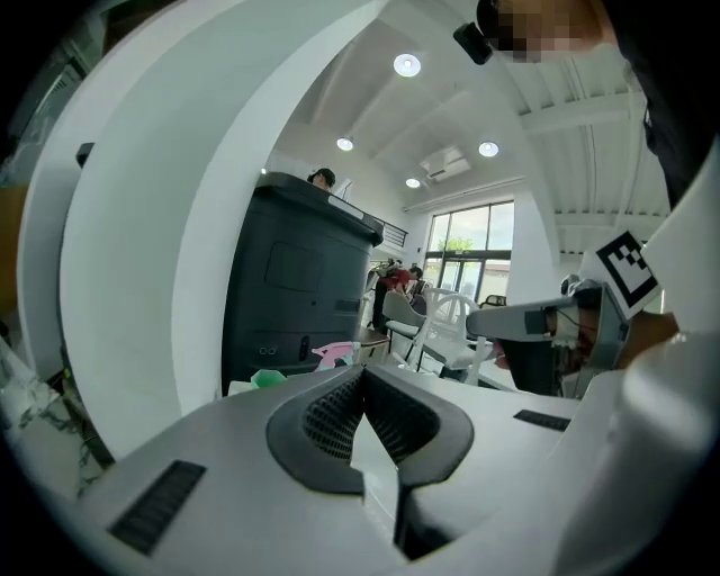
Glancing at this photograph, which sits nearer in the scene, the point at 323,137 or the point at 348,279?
the point at 348,279

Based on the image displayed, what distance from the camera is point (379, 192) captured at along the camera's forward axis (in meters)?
6.46

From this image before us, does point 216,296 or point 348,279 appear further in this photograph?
point 348,279

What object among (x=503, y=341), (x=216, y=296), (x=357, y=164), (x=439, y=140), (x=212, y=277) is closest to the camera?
(x=503, y=341)

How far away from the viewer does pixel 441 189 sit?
223.99 inches

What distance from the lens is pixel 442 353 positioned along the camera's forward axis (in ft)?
3.67

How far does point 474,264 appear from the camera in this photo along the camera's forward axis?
5224 millimetres

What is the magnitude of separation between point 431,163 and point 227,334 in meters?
6.78

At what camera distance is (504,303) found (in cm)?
204.6

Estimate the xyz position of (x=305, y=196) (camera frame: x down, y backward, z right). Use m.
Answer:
(-0.234, -0.402, -0.144)

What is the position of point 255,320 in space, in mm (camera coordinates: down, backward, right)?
(95, -424, -291)

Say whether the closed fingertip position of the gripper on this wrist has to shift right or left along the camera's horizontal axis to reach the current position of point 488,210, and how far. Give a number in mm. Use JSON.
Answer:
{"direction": "right", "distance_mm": 4486}

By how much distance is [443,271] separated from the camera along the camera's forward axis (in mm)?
6138

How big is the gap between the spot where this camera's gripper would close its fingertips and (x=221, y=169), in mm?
256

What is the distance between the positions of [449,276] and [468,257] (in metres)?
0.99

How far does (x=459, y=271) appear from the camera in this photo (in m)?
5.62

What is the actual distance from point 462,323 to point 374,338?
661 millimetres

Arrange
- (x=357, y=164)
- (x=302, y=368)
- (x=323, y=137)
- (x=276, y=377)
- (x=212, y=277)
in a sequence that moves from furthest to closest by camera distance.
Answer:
(x=357, y=164)
(x=323, y=137)
(x=302, y=368)
(x=276, y=377)
(x=212, y=277)

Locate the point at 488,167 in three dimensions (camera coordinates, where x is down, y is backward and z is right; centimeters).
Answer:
(-384.0, -403.7, 413.1)

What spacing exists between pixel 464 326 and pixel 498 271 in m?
5.00

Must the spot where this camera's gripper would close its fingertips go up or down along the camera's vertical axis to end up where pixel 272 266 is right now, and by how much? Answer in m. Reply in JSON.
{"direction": "up", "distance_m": 0.107}

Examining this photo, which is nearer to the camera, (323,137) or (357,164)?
(323,137)

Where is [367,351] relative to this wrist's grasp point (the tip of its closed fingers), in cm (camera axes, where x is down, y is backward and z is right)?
(39.8, -101.0, 3.8)

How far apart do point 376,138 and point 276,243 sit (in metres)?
6.62

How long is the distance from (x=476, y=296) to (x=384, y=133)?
20.376 feet

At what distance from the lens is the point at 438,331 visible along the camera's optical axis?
1.32 m

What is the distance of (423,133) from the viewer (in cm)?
404.6
